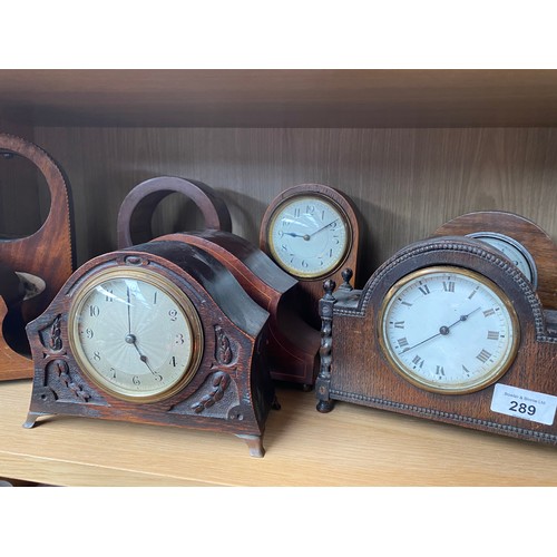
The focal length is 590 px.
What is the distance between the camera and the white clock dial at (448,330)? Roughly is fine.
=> Close to 411mm.
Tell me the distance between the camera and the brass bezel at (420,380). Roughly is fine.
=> The brass bezel at (420,380) sits about 424mm away.
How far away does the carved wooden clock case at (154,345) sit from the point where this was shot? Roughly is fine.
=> It's roughly 411mm from the lens.
